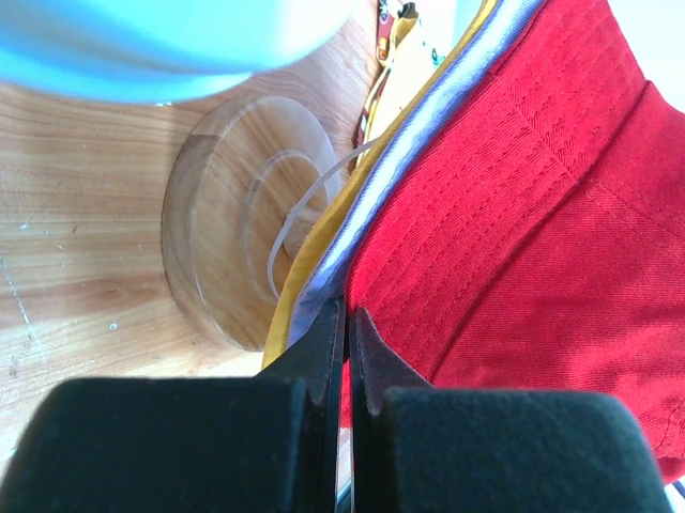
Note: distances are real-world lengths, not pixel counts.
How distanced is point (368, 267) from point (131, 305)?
0.116 meters

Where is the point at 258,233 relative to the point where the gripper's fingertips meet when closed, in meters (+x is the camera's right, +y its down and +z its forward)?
(-0.048, -0.033, 0.077)

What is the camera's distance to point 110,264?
17.8 centimetres

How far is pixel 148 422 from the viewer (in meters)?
0.032

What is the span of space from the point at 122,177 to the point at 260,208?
6.9cm

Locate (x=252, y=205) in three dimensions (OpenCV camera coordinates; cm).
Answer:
(-5.1, -2.9, 22.0)

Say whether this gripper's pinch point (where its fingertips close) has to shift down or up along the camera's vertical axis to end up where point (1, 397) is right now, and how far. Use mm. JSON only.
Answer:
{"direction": "down", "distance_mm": 30}

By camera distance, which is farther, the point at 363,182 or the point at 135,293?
the point at 135,293

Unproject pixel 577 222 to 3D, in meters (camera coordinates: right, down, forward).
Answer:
(0.101, -0.016, 0.183)

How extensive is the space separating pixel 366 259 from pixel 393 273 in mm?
19

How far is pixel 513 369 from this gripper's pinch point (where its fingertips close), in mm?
81

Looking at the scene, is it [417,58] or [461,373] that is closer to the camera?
[461,373]

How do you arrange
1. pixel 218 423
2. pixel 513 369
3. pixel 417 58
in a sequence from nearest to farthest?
pixel 218 423
pixel 513 369
pixel 417 58

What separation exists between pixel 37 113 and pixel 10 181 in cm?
2.6

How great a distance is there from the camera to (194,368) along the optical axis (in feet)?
0.761

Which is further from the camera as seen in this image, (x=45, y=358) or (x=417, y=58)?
(x=417, y=58)

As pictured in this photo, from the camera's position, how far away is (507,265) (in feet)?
0.592

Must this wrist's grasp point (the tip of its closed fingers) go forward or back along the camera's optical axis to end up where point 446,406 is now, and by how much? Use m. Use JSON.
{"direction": "back", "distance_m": 0.116}

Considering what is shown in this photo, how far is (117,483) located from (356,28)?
1.274 feet

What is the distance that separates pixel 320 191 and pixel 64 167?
0.149 meters

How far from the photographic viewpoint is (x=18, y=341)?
149mm

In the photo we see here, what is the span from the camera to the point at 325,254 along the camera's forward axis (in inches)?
5.14

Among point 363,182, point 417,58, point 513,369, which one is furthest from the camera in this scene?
point 417,58

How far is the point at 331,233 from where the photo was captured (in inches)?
5.24

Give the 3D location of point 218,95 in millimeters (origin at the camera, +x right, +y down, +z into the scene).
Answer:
(-69, -88, 221)

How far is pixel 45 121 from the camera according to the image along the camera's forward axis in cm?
14.7

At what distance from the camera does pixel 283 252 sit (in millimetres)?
246
